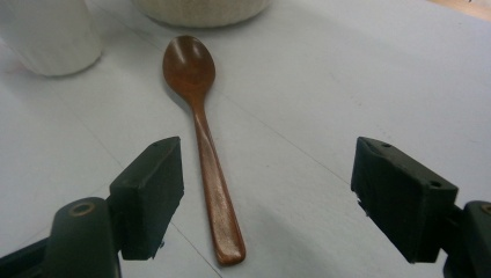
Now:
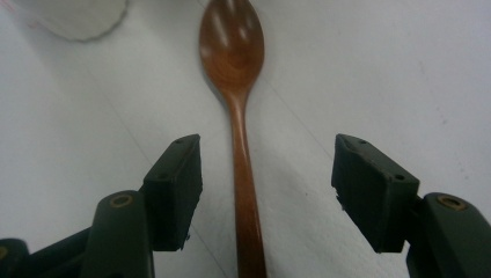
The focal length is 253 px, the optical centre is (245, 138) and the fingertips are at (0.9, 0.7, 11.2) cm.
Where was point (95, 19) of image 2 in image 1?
[74, 55]
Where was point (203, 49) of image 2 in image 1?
[166, 72]
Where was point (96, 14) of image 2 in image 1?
[76, 51]
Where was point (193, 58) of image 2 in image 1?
[158, 83]
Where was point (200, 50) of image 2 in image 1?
[164, 75]
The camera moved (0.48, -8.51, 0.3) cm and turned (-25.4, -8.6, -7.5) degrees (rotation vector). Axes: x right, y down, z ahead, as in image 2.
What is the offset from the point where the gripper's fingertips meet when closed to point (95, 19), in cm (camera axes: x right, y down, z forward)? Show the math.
Same point in image 1: (74, 55)
Lens distortion: small
Without the rotation = (74, 55) rotated by (25.4, 8.6, 7.5) degrees = (105, -112)
Shift in y = -112 - 19 = -131 px
Pixels from centre = -112 - 138 = -250 px
Depth = (focal length * move down - pixels from centre * move ahead) / shift = (253 * (-8.51) - (-250) * 0.3) / (-131) = (-2153.03 - (-75)) / (-131) = -2078.03 / (-131) = 15.9 cm
Right of the camera = (x - centre x) * depth / focal length = (95 - 245) * 15.9 / 253 = -9.4 cm
Down from the camera = (y - centre y) * depth / focal length = (19 - 138) * 15.9 / 253 = -7.5 cm
From the fingertips = (right, down, depth) - fingertips = (-9.4, -7.5, 15.9) - (0.9, 0.7, 11.2) = (-10.3, -8.2, 4.7) cm
Between the fingers? no
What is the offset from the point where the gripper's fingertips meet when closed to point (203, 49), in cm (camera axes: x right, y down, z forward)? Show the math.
Same point in image 1: (166, 72)
Lens distortion: small
Without the rotation = (166, 72) rotated by (25.4, 8.6, 7.5) degrees = (211, -79)
Shift in y = -79 - 49 = -128 px
Pixels from centre = -79 - 138 = -217 px
Depth = (focal length * move down - pixels from centre * move ahead) / shift = (253 * (-8.51) - (-217) * 0.3) / (-128) = (-2153.03 - (-65.1)) / (-128) = -2087.93 / (-128) = 16.3 cm
Right of the camera = (x - centre x) * depth / focal length = (203 - 245) * 16.3 / 253 = -2.7 cm
Down from the camera = (y - centre y) * depth / focal length = (49 - 138) * 16.3 / 253 = -5.7 cm
From the fingertips = (right, down, depth) - fingertips = (-2.7, -5.7, 16.3) - (0.9, 0.7, 11.2) = (-3.6, -6.4, 5.1) cm
Between the fingers? no
